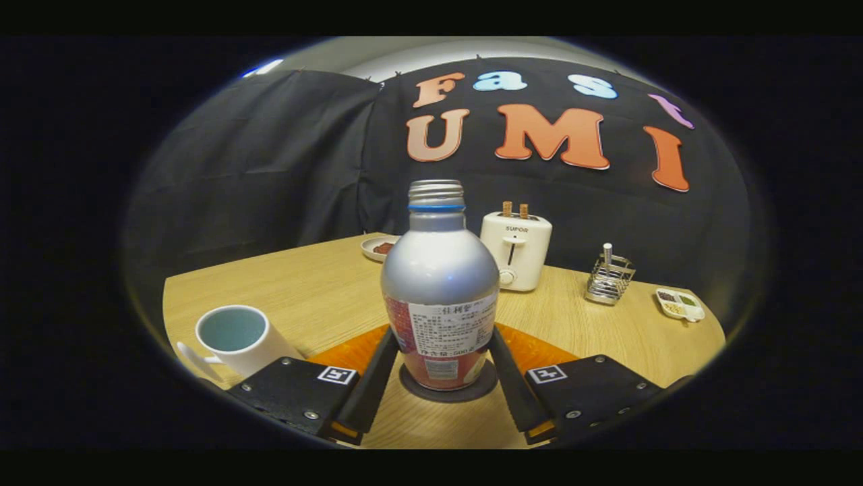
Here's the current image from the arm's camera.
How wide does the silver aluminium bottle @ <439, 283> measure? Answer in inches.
2.3 in

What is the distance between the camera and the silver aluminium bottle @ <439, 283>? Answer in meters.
0.096 m

